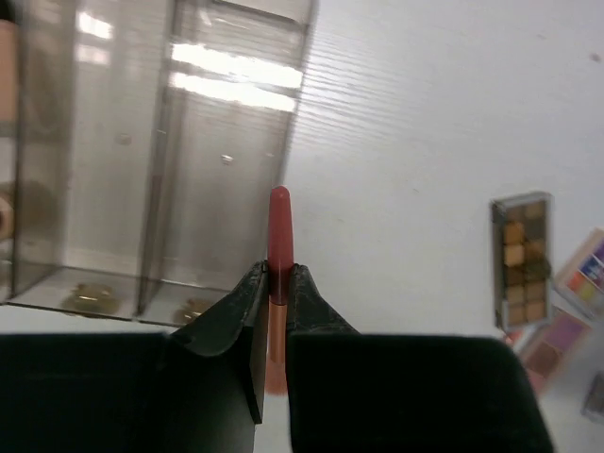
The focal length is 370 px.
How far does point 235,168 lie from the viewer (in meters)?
0.294

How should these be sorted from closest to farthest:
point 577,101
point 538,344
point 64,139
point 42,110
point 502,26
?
point 42,110, point 64,139, point 502,26, point 577,101, point 538,344

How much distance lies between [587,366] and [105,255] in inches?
19.19

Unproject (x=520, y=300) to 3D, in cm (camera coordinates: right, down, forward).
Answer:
(21.6, 6.7, 35.1)

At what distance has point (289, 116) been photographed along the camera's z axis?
0.950 ft

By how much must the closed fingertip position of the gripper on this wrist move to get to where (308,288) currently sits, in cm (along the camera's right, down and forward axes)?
(0.9, 0.1, -3.6)

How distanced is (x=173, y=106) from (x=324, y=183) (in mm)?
131

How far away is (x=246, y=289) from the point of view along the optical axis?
0.113m

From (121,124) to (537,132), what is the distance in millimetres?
343

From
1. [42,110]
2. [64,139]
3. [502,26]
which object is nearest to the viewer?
[42,110]

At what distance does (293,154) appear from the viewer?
297mm

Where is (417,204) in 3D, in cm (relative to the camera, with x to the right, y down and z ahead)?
(10.6, -2.2, 32.0)

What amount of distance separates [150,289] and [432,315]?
0.253 metres

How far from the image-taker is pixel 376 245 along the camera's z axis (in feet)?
1.067

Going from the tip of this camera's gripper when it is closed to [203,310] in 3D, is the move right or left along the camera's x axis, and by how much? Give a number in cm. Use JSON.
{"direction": "left", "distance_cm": 6.4}

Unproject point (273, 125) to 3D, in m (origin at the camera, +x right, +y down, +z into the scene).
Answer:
(-0.017, -0.082, 0.290)

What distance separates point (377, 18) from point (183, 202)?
20.7 centimetres

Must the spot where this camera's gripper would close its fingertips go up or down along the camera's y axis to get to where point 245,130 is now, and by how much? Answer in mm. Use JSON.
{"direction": "up", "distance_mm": 94}

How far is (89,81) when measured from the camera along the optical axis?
0.265 m

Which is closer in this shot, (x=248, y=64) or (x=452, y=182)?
(x=248, y=64)

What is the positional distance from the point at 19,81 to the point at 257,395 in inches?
9.94

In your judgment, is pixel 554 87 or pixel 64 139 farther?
pixel 554 87

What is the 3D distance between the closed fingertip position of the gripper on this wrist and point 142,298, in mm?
169

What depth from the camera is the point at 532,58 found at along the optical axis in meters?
0.302

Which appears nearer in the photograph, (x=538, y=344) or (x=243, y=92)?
(x=243, y=92)

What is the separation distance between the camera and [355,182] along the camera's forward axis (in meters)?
0.309

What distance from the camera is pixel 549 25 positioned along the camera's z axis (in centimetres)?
29.7
